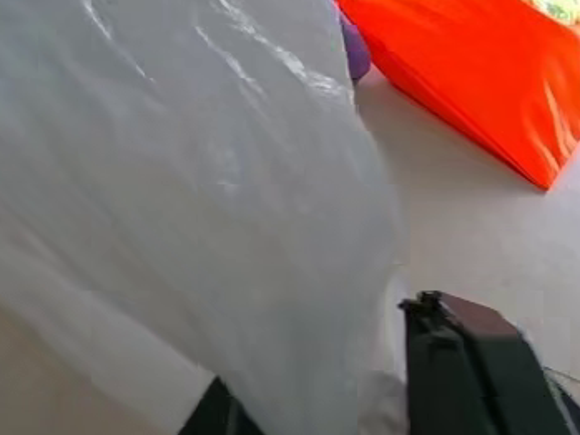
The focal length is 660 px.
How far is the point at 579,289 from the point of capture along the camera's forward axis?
23.2cm

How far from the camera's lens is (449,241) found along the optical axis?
0.773 feet

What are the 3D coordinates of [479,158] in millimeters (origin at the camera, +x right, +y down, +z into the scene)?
(87, -27, 300)

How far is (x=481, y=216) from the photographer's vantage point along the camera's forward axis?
10.14 inches

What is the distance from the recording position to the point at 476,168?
29.1 cm

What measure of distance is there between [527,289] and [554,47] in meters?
0.157

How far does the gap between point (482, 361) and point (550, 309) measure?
166 millimetres

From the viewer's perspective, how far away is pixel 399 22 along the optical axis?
33.7cm

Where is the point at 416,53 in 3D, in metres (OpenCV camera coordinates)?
(0.062, -0.080, 0.326)

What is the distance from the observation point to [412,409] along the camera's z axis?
0.080m

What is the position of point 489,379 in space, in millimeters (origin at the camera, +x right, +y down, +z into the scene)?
(21, 17, 66)

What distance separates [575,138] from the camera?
12.37 inches

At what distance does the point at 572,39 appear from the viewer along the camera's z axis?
32.8 cm

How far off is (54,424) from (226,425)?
0.074 meters

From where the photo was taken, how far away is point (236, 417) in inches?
2.56
